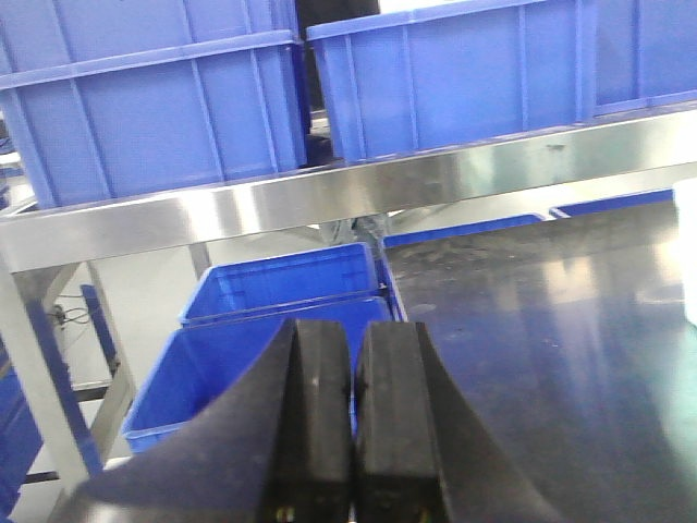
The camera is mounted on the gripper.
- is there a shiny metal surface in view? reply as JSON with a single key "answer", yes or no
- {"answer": "yes"}
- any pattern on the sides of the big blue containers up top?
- Their sides have raised vertical ribs.
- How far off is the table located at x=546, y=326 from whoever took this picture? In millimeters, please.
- That's 426 millimeters.
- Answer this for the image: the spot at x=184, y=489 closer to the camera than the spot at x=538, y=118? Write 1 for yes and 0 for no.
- 1
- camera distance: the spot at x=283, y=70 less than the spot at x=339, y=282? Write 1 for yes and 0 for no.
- 1
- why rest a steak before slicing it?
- So it keeps more of its juices
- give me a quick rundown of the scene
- A dark two-fingered gripper reaches in from the bottom of the view over a dark, glossy surface. Ahead of it, large blue plastic containers sit on a long metal ledge, with more blue containers lower down. The setting looks like a workshop or warehouse workstation.
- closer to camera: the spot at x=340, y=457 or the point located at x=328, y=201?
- The spot at x=340, y=457 is nearer the lens.
